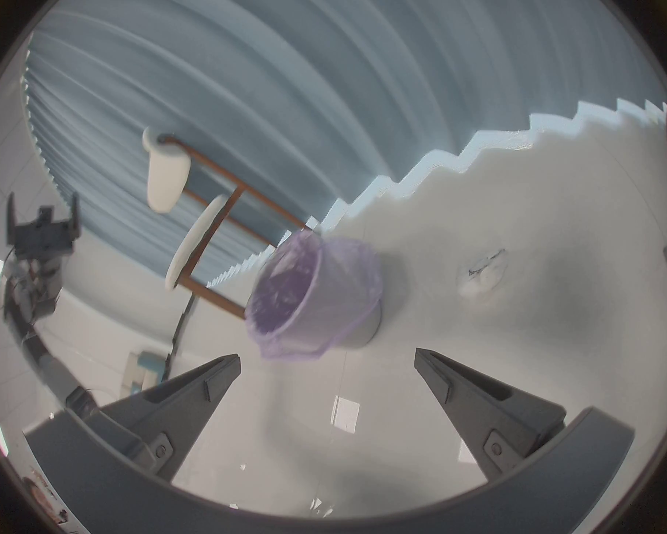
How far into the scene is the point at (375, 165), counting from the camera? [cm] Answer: 60.5 centimeters
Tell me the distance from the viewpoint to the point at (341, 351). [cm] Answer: 47.4 centimeters
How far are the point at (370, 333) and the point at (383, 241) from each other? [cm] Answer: 27.6 centimeters
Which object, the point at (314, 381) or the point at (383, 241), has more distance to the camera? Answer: The point at (383, 241)
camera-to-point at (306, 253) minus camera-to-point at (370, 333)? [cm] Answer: -6.1 centimeters
